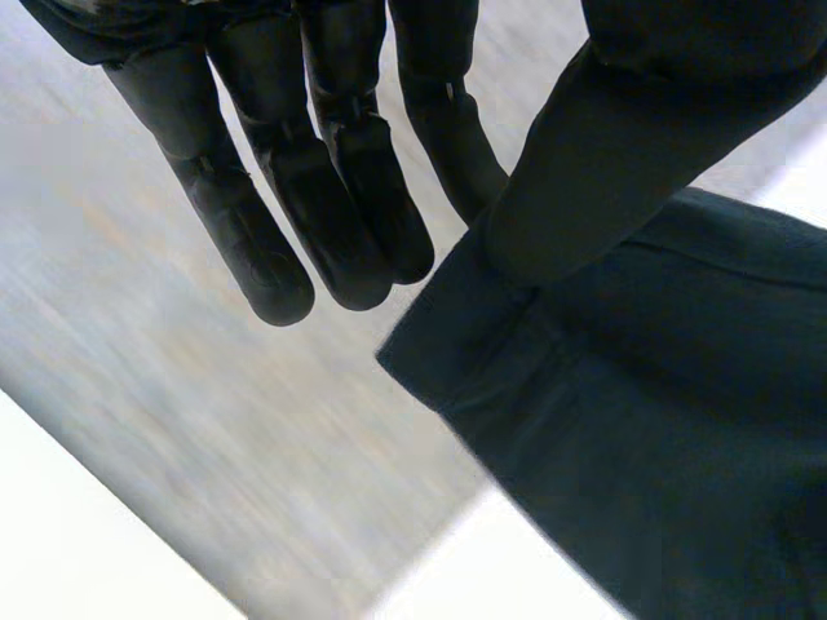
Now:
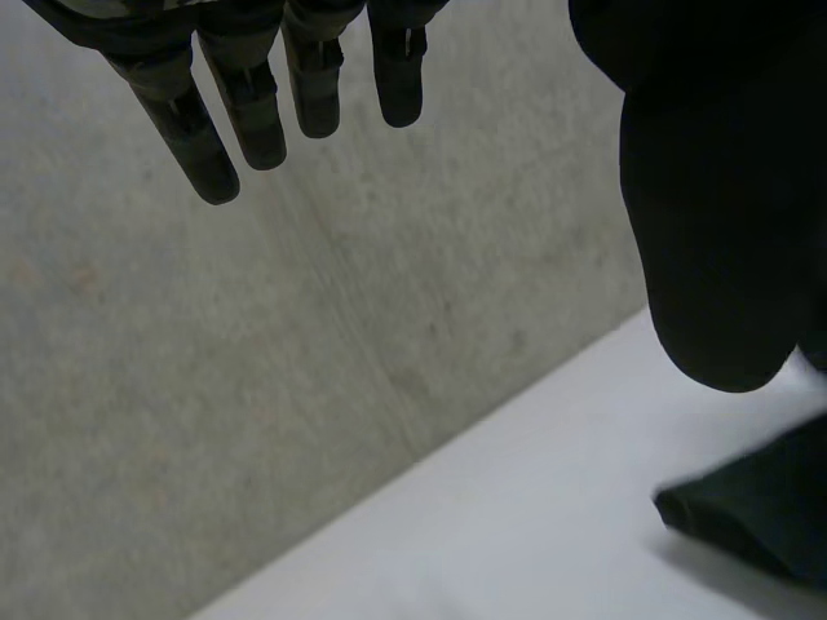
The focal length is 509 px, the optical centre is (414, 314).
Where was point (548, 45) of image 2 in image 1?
out of view
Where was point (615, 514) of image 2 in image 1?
out of view
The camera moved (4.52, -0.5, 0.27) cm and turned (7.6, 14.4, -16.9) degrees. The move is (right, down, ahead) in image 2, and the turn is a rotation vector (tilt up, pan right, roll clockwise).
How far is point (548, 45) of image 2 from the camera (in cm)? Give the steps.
In image 1: out of view, so can't triangulate
Estimated depth ≈ 82.2 cm
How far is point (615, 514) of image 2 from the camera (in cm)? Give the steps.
In image 1: out of view, so can't triangulate
Estimated depth ≈ 38.4 cm
